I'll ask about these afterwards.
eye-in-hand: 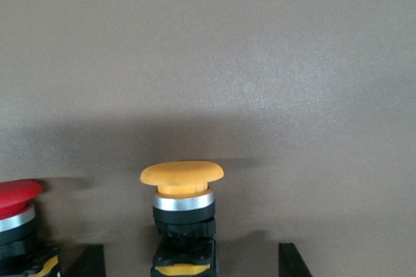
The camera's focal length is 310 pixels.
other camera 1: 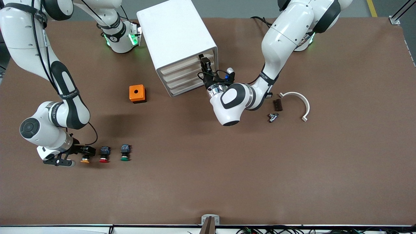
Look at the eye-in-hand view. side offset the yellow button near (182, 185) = Left 3 mm.
